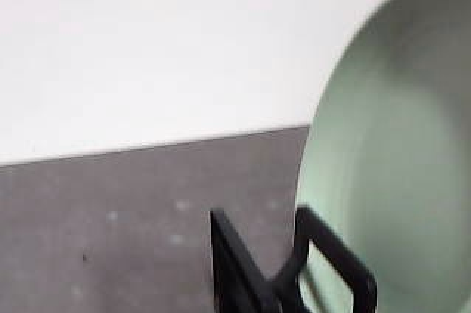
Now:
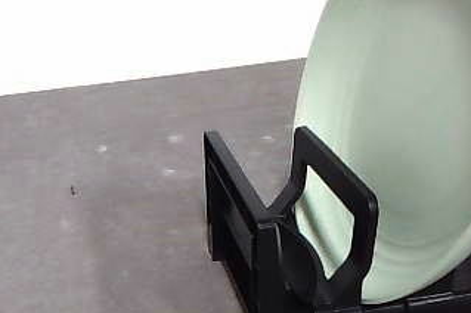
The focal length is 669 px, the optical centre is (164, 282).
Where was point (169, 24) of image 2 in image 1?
[175, 96]
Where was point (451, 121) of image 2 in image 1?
[443, 203]
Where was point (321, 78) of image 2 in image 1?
[320, 161]
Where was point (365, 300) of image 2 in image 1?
out of view
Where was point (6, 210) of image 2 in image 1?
[20, 278]
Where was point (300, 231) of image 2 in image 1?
[303, 301]
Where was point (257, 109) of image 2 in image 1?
[261, 178]
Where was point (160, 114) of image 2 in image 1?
[167, 182]
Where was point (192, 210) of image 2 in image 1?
[200, 278]
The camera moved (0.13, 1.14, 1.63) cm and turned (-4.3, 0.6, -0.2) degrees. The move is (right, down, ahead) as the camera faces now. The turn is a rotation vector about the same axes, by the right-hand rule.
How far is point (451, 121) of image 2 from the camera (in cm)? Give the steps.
Same point in image 1: (443, 203)
Lens distortion: small
With the camera's turn undone = (443, 203) rotated by (4.3, -0.6, 0.2) degrees = (438, 153)
Disparity in y = 153 - 121 = 32 px
Pixels from centre = 153 - 282 = -129 px
Depth = (focal length · move down - pixels from centre · move ahead) / disparity = (669 · 1.14 - (-129) · 1.63) / 32 = (762.66 - (-210.27)) / 32 = 972.93 / 32 = 30.4 cm
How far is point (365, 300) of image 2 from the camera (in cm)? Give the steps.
Same point in image 1: out of view, so can't triangulate
Estimated depth ≈ 32.2 cm
